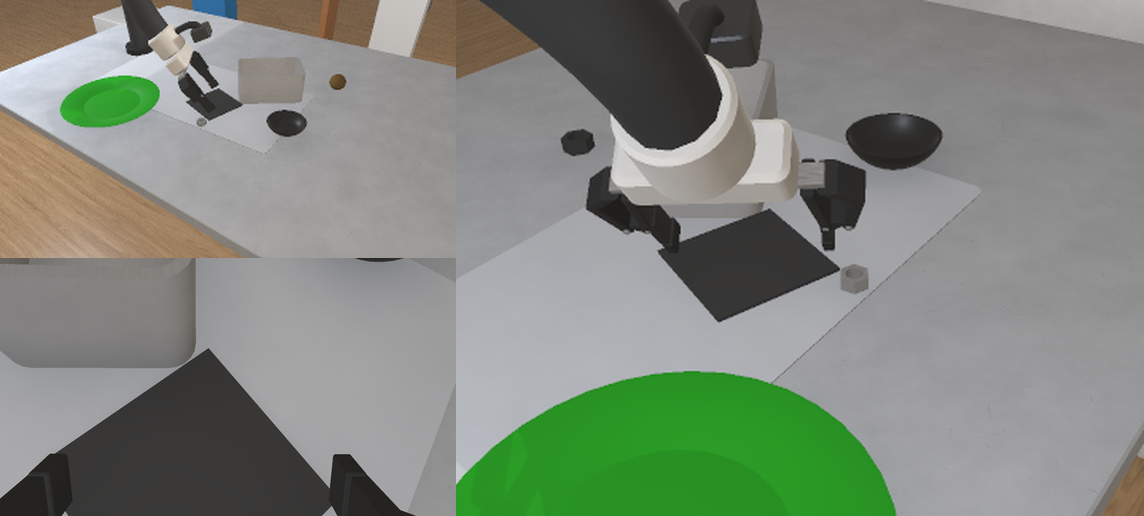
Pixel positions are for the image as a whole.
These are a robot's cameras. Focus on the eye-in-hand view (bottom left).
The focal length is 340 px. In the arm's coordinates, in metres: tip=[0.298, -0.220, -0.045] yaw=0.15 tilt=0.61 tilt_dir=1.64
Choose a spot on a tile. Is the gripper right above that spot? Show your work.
Tile: at (191, 455)
Going straight down, the gripper lands at: (201, 481)
Gap right in the picture: about -0.005 m
Gap up in the picture: about 0.012 m
Picture right, in the arm's axes = (cos(yaw), sin(yaw)) = (cos(0.15), sin(0.15)) = (0.989, 0.149)
Picture up, in the arm's axes = (-sin(yaw), cos(yaw)) = (-0.149, 0.989)
Move = gap right * picture right + gap up * picture up = -0.005 * (0.989, 0.149) + 0.012 * (-0.149, 0.989) = (-0.007, 0.011) m
New position = tip + move = (0.298, -0.220) + (-0.007, 0.011) = (0.291, -0.209) m
Distance to move = sqrt((-0.007)^2 + 0.011^2) = 0.013 m
Lined up (within 0.02 m)? 0.013 < 0.02, so yes
